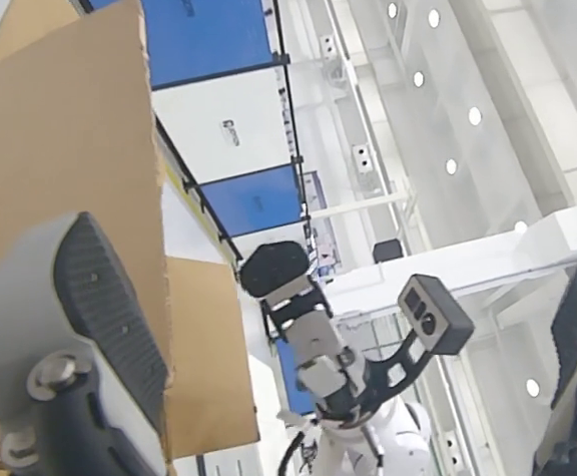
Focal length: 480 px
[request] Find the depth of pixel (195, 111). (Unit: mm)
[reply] Depth: 3584 mm.
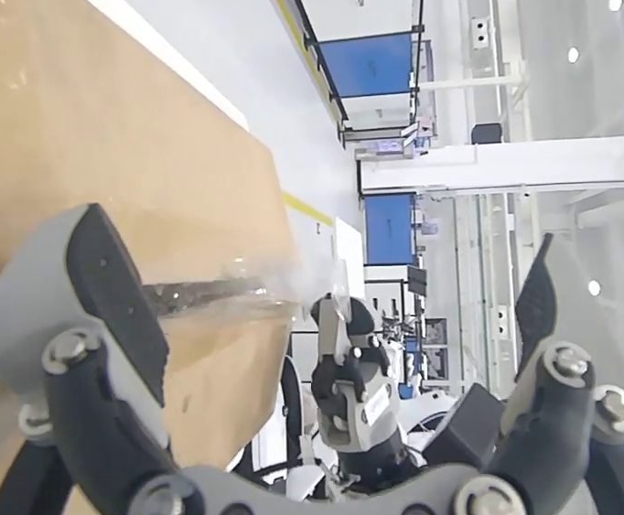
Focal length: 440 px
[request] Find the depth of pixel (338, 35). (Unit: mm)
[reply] Depth: 3743 mm.
